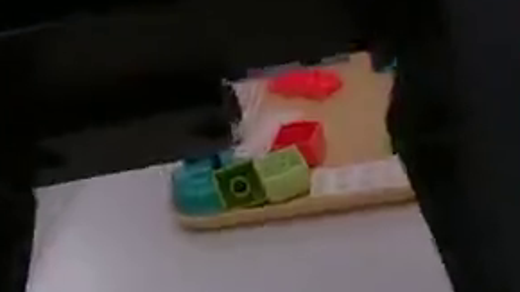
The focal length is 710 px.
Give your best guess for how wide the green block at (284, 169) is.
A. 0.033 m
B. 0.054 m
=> A
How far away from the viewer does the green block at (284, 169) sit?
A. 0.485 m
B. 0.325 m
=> A
